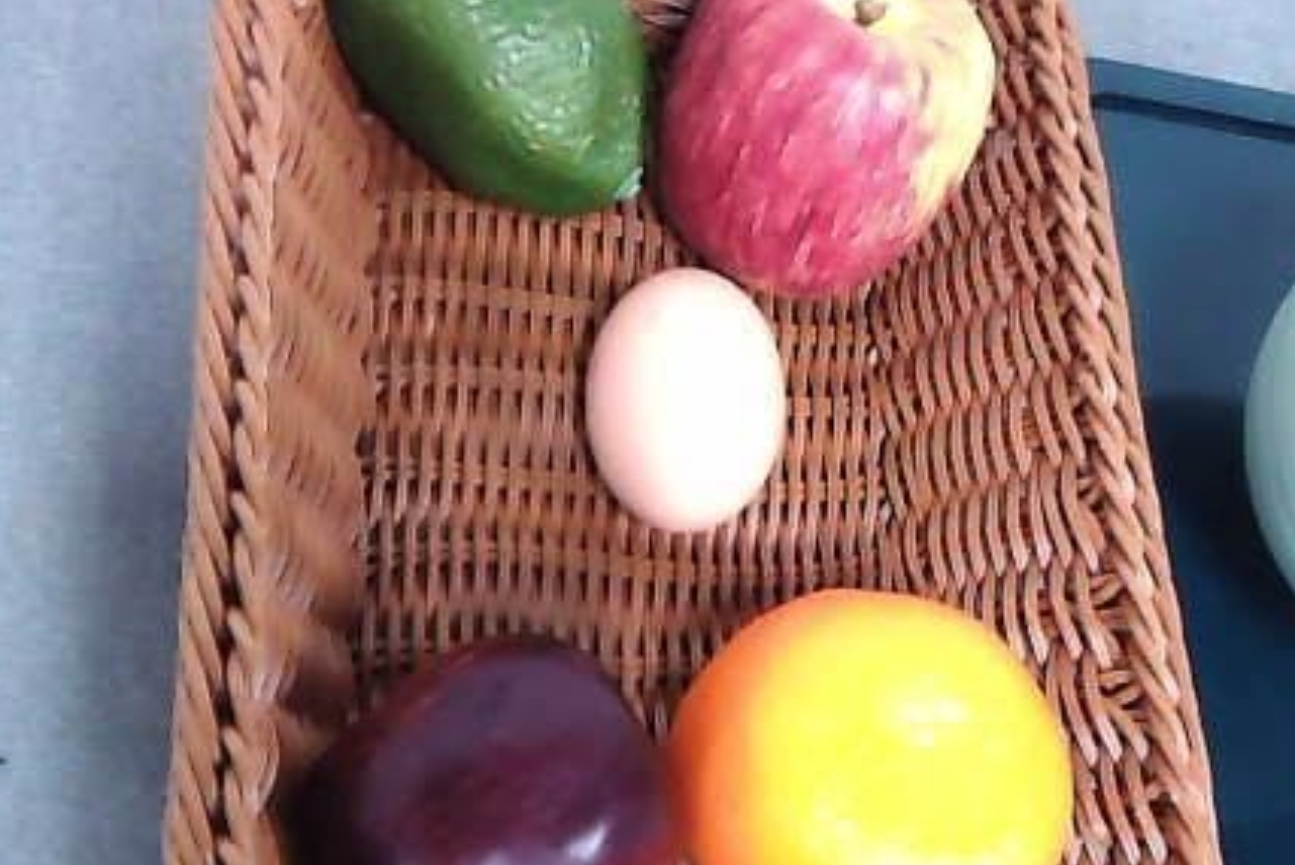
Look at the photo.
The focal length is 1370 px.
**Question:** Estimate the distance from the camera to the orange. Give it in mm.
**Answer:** 249 millimetres

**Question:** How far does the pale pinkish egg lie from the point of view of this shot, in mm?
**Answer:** 290 millimetres

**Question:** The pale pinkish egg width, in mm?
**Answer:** 43 millimetres

